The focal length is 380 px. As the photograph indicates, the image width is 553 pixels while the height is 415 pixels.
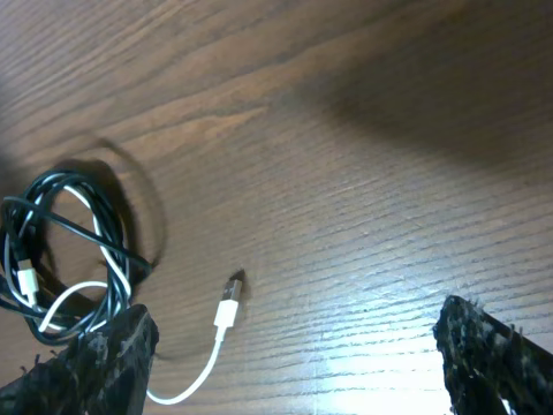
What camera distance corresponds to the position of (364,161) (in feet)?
0.625

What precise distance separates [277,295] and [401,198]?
8.8cm

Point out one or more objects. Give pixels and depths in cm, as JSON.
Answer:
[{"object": "white plug", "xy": [229, 302], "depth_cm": 22.1}]

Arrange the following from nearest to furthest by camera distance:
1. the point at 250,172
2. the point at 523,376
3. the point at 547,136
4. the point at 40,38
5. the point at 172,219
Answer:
the point at 523,376
the point at 547,136
the point at 250,172
the point at 172,219
the point at 40,38

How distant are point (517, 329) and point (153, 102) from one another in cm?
23.7

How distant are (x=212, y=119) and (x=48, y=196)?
141 mm

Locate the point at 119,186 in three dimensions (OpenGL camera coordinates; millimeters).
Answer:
(-106, 14, -255)

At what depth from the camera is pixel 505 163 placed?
0.166 meters

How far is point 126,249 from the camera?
0.808 feet

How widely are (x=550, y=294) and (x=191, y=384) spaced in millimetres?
210

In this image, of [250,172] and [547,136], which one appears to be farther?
[250,172]

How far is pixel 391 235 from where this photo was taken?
0.188 m

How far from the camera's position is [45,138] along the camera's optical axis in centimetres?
28.0

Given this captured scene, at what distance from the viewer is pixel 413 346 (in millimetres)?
187

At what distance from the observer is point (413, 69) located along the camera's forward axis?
0.178 metres

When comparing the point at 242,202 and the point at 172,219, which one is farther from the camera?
the point at 172,219

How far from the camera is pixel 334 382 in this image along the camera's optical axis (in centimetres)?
20.5

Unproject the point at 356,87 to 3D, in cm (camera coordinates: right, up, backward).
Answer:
(4.1, 6.2, -18.9)
